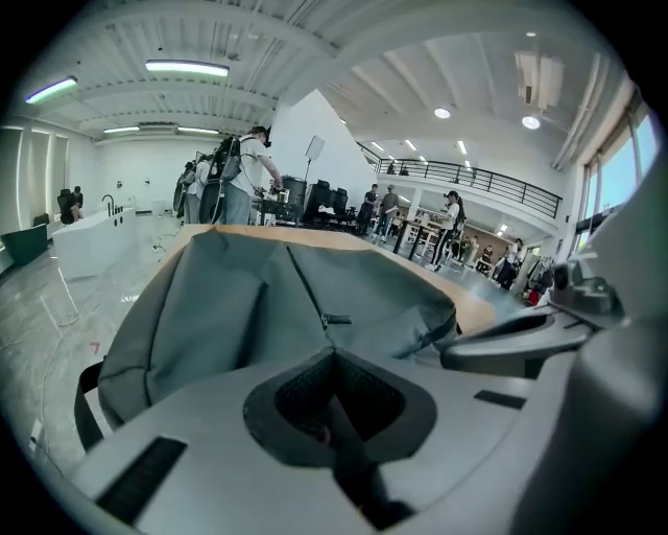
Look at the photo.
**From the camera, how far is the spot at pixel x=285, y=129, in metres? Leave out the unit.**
2.48

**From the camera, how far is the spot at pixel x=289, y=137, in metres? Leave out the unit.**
2.65

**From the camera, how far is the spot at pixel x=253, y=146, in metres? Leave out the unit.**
1.18

